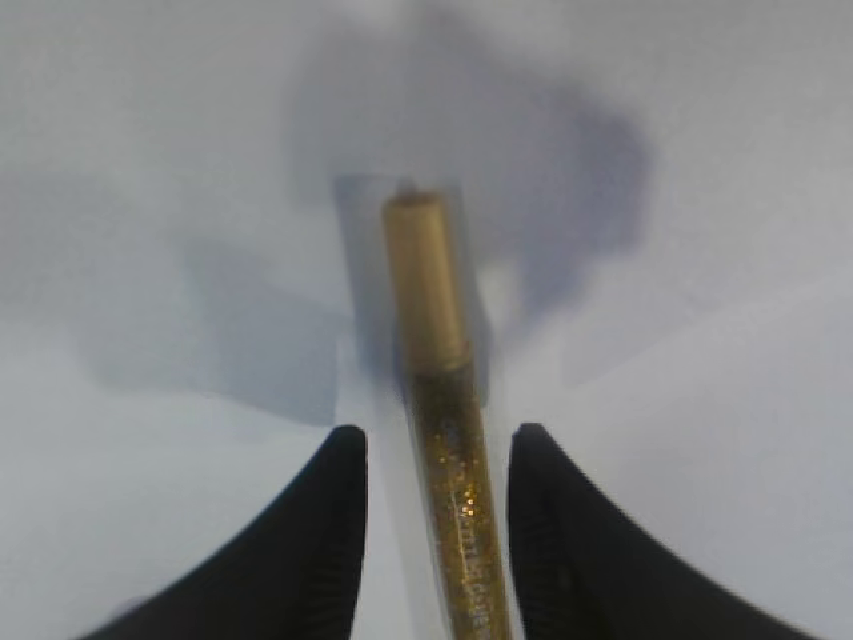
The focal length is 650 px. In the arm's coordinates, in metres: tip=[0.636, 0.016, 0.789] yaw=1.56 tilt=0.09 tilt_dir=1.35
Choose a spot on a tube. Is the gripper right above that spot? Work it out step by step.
Tube: at (447, 442)
Spot straight below the gripper: (435, 446)
Error right in the image ≈ 0.002 m
Error up in the image ≈ 0.002 m
Image right, in the arm's axes = (cos(yaw), sin(yaw)) = (cos(1.56), sin(1.56)) = (0.011, 1.000)
Image up, in the arm's axes = (-sin(yaw), cos(yaw)) = (-1.000, 0.011)
Move = error right × image right + error up × image up = 0.002 × (0.011, 1.000) + 0.002 × (-1.000, 0.011) = (-0.002, 0.002) m
Goal = tip + move = (0.636, 0.016) + (-0.002, 0.002) = (0.634, 0.018) m
Length of the move = √((-0.002)² + 0.002²) = 0.003 m
Lined up (within 0.02 m)? 0.003 < 0.02, so yes
